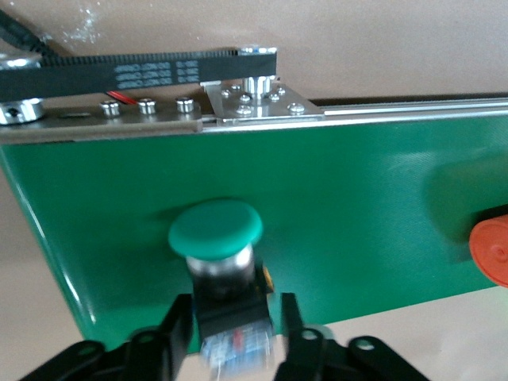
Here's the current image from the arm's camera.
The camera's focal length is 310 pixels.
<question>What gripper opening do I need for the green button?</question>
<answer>approximately 41 mm</answer>
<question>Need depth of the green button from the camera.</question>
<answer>approximately 131 mm</answer>
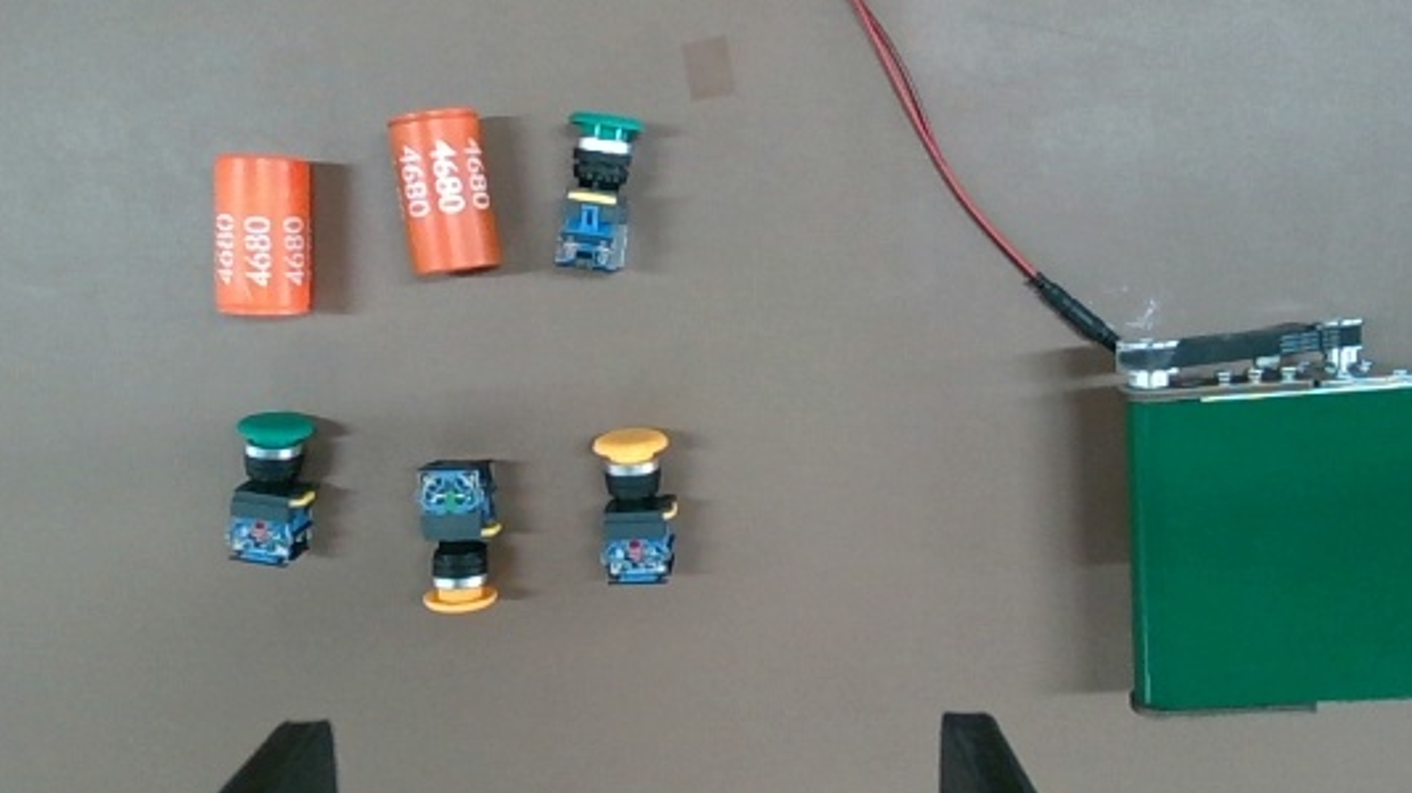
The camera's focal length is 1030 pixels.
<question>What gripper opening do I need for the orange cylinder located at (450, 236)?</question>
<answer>approximately 43 mm</answer>
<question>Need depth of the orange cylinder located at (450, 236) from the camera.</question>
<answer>approximately 514 mm</answer>
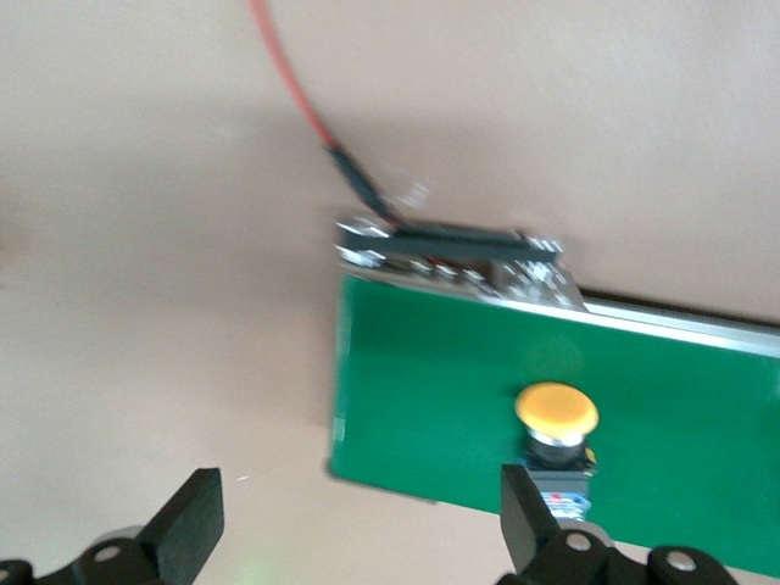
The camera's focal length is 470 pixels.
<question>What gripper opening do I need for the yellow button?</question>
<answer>approximately 29 mm</answer>
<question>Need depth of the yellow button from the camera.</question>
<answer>approximately 257 mm</answer>
